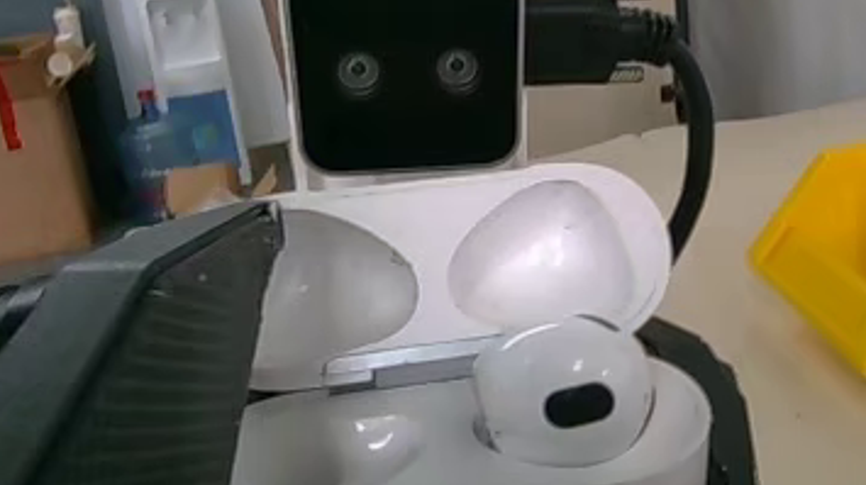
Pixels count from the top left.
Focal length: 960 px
Operator: the earbud near <564, 388> broader than 0.04 meters
Yes or no?
Robot: no
Operator: Tell which is farther away: the earbud near <564, 388> or the yellow bin near <823, 235>. Reply in plain English.
Robot: Given the earbud near <564, 388> and the yellow bin near <823, 235>, the farther one from the lens is the yellow bin.
Operator: Roughly how far is the earbud near <564, 388> from the yellow bin near <823, 235> in the actual scene? (Unit: m) Reply in plain English.
Robot: A string stretched from the earbud near <564, 388> to the yellow bin near <823, 235> would measure 0.363 meters.
